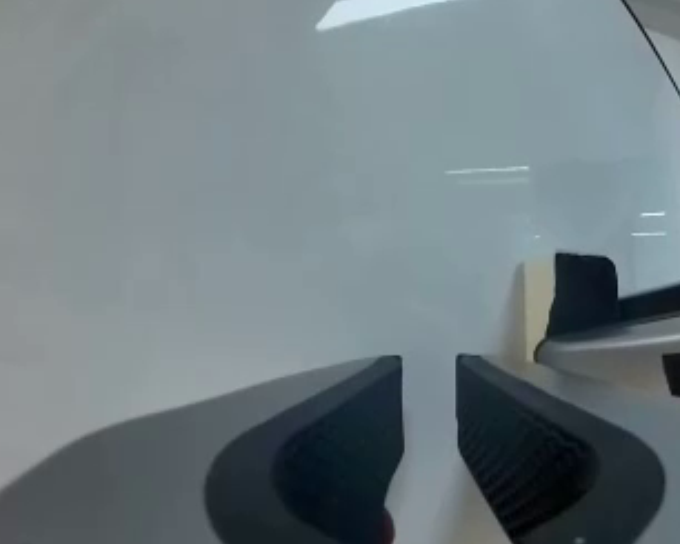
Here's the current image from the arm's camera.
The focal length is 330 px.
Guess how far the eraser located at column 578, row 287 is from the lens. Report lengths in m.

0.137 m

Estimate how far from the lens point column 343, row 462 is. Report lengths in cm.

9.2 cm

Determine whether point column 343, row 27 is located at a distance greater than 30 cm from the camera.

no

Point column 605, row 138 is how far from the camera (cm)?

22.3 cm

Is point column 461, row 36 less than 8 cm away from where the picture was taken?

no

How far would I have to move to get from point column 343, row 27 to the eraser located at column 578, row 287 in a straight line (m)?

0.163 m

